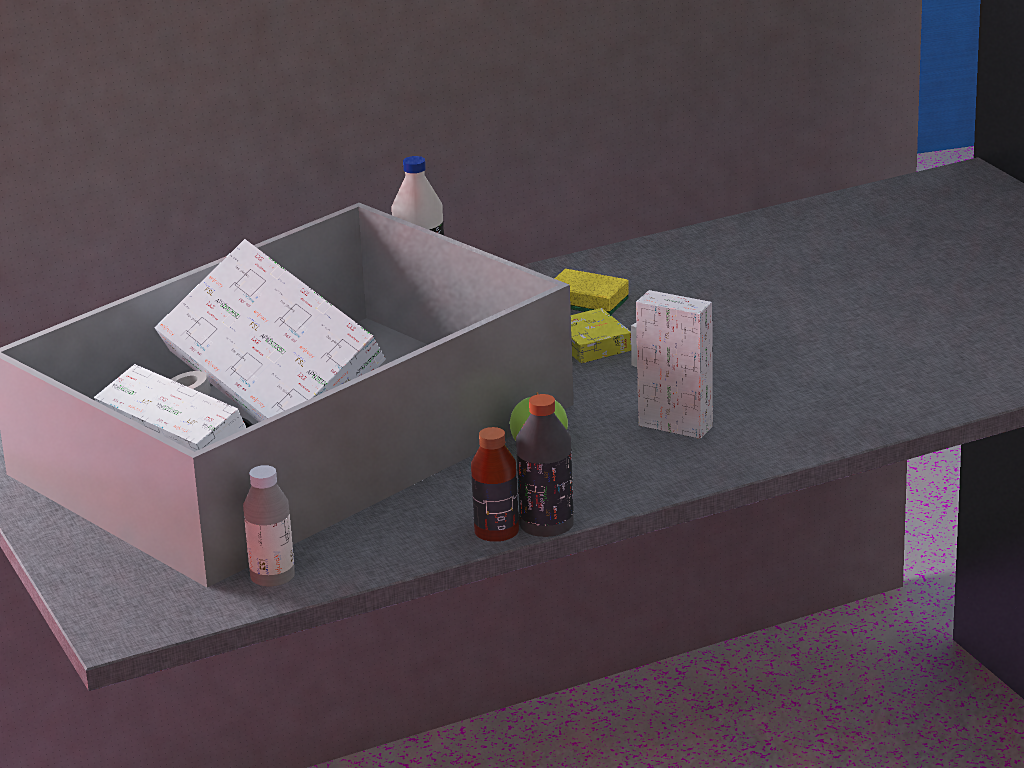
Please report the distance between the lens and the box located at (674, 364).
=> About 327 centimeters.
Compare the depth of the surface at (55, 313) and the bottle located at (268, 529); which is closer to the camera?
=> The bottle located at (268, 529).
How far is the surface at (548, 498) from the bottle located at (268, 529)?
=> 33 centimeters
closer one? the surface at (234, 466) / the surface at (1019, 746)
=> the surface at (234, 466)
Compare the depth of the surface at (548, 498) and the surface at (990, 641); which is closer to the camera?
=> The surface at (548, 498) is in front.
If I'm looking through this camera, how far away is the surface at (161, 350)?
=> Around 339 centimeters.
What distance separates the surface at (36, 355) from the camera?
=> That's 325 centimeters.
